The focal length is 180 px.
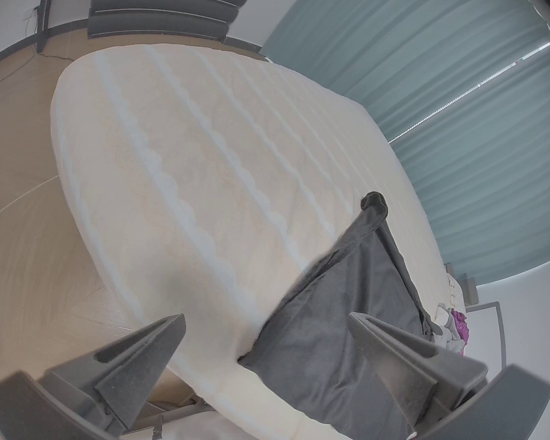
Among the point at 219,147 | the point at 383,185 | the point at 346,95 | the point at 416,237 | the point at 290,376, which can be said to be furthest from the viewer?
the point at 346,95

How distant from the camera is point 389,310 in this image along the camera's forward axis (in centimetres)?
27.2

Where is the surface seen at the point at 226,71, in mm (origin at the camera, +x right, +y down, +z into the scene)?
(-80, -259, 251)

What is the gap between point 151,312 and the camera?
98 mm

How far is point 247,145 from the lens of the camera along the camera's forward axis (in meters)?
0.208

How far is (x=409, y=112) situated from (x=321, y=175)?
1.518 meters

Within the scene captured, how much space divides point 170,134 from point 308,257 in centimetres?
19.6

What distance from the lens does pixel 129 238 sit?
0.107 m

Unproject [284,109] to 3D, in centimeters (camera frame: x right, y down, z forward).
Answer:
(1.9, -21.2, 31.1)

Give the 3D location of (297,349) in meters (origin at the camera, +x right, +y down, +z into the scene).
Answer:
(0.023, 0.125, 0.146)

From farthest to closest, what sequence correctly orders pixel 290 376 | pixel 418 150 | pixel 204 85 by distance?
pixel 418 150
pixel 204 85
pixel 290 376

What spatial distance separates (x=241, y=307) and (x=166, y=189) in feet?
0.383

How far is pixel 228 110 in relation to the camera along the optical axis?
215 mm

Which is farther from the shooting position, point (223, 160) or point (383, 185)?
point (383, 185)

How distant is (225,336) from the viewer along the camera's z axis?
12.0 cm

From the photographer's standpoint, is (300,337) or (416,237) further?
(416,237)

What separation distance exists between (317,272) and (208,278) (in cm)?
12.3

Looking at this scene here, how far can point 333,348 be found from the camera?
169 mm

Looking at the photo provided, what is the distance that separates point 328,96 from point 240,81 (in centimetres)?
45.9

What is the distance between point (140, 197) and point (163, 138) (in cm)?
6.6

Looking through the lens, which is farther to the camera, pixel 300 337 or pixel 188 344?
pixel 300 337

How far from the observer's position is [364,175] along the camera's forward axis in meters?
0.425

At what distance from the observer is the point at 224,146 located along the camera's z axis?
0.607ft
